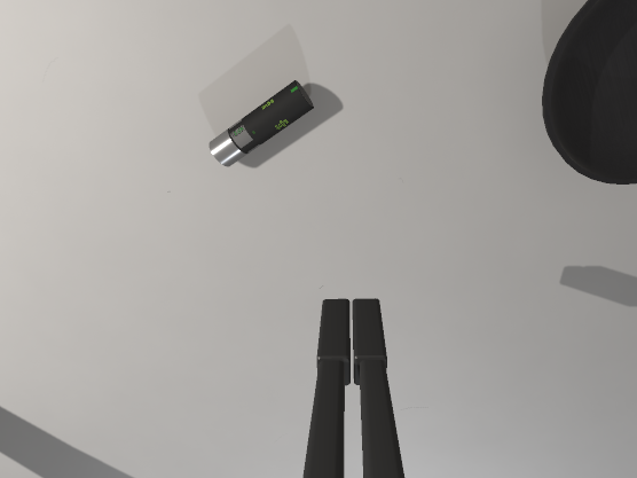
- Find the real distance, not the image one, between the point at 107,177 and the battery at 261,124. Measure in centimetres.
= 11.8
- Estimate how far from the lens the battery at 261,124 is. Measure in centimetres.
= 20.2
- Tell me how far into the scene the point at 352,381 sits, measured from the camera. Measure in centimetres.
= 31.5
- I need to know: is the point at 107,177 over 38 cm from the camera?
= No
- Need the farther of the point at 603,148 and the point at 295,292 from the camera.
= point at 295,292
